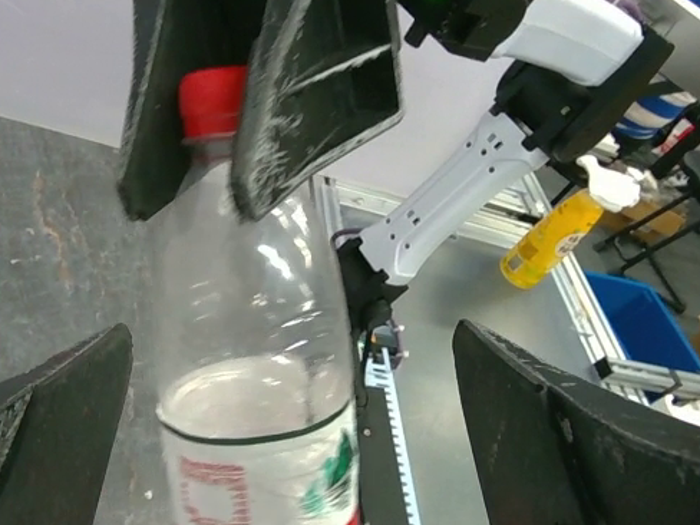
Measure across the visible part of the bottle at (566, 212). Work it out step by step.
Real span ≈ 22.5 cm
Edge pixels: (500, 267), (617, 172)
Span in pixels = √((617 - 500)² + (267 - 172)²) = 151 px
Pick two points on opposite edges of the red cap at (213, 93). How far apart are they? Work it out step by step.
Real span ≈ 1.9 cm
Edge pixels: (213, 68), (213, 134)
Span in pixels = 134 - 68 = 66 px
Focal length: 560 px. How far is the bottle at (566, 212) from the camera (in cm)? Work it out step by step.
Depth = focal length · real span / span in pixels = 560 · 22.5 / 151 = 83.4 cm
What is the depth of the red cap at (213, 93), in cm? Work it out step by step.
Depth = focal length · real span / span in pixels = 560 · 1.9 / 66 = 16.1 cm
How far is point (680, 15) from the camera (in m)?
0.883
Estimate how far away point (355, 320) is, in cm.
60.4
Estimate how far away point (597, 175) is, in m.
0.799
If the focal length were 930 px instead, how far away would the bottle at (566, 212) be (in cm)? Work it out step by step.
Depth = focal length · real span / span in pixels = 930 · 22.5 / 151 = 138.6 cm
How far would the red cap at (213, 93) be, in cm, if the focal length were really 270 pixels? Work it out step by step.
Depth = focal length · real span / span in pixels = 270 · 1.9 / 66 = 7.8 cm
